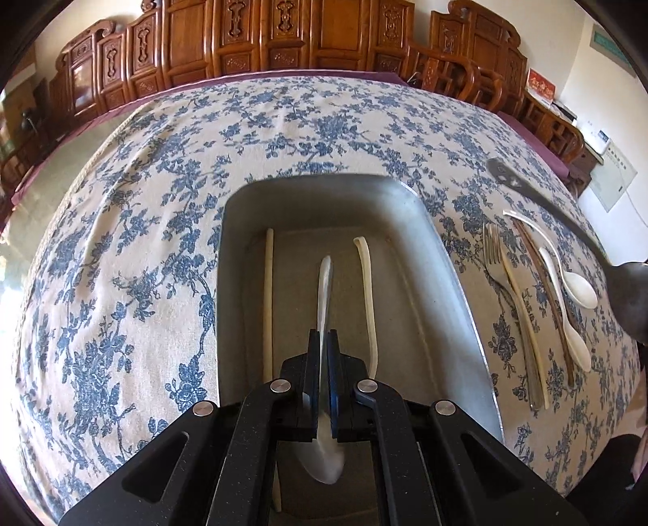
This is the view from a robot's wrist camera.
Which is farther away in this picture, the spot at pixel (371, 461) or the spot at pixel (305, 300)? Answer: the spot at pixel (305, 300)
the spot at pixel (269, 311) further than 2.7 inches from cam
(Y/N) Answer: Y
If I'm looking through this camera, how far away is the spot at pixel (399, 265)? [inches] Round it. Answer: ~7 inches
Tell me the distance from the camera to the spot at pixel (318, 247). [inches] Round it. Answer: ~7 inches
